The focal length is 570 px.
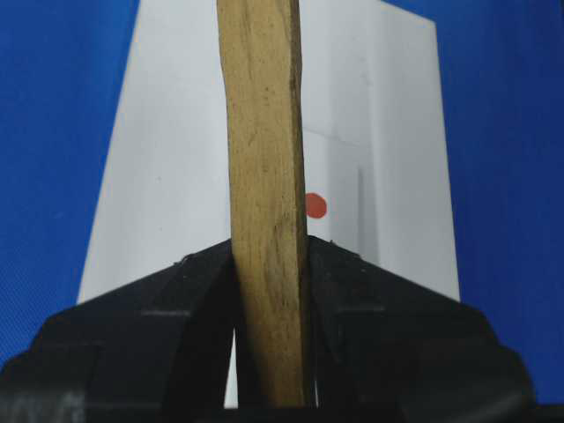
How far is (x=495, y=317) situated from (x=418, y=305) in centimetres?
29.1

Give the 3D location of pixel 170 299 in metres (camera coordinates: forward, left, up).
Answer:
(0.091, 0.017, -0.013)

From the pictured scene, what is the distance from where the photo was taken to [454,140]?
392mm

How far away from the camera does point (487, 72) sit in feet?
1.411

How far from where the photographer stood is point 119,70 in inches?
12.29

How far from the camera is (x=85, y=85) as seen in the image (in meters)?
0.301

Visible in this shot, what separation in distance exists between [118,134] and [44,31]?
69mm

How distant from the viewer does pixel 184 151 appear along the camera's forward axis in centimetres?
30.9

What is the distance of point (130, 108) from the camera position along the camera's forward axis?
30.5 centimetres

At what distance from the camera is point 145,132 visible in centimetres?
30.4

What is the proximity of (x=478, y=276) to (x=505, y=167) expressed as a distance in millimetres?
91

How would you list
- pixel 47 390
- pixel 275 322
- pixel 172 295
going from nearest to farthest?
pixel 47 390 → pixel 172 295 → pixel 275 322

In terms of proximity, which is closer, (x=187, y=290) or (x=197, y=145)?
(x=187, y=290)

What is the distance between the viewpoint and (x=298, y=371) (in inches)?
4.84

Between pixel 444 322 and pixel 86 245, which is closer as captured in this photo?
pixel 444 322

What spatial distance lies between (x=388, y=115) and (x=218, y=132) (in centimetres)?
11.9

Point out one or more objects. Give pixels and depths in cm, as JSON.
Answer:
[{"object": "thin flat handle", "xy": [264, 177], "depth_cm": 12.9}]

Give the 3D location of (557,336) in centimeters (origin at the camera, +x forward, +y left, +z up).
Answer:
(36.8, -17.9, -7.5)
